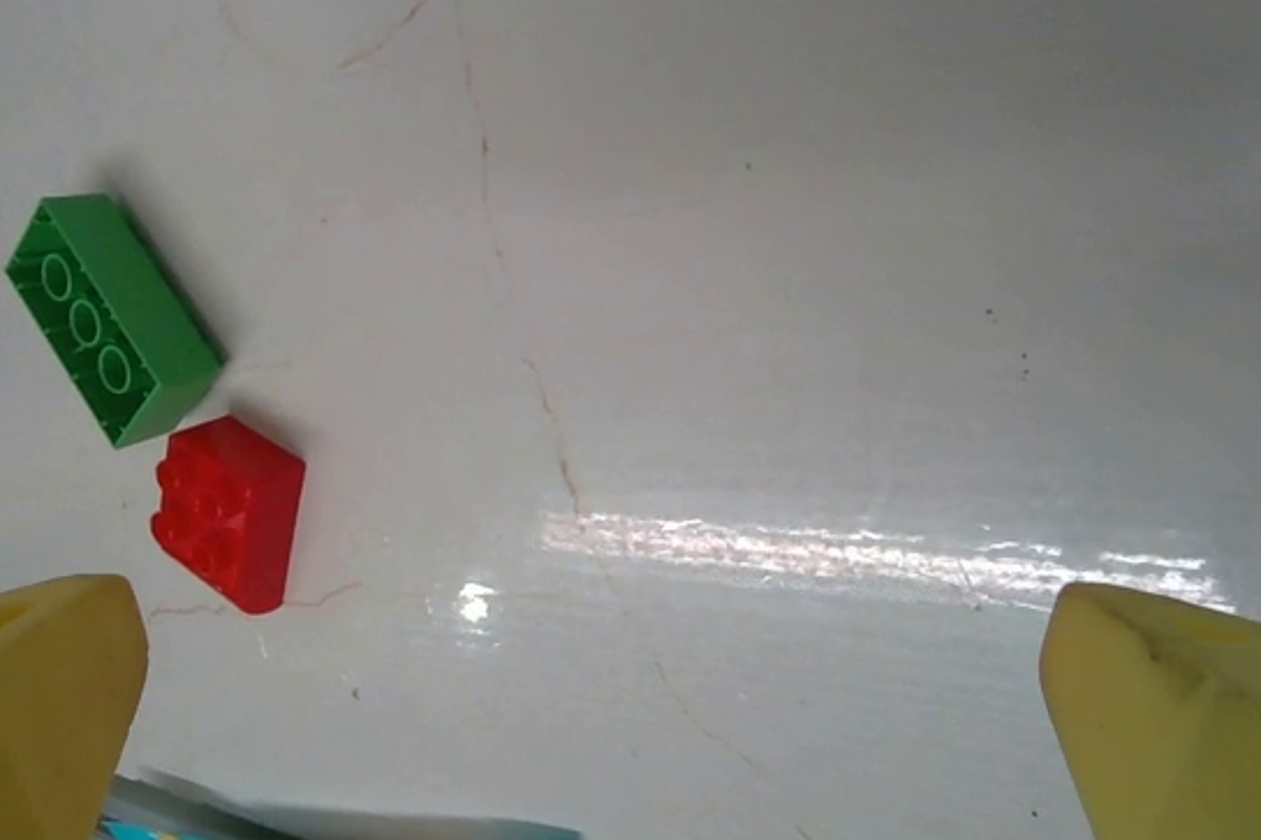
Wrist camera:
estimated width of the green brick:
3.8 cm
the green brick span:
6.9 cm
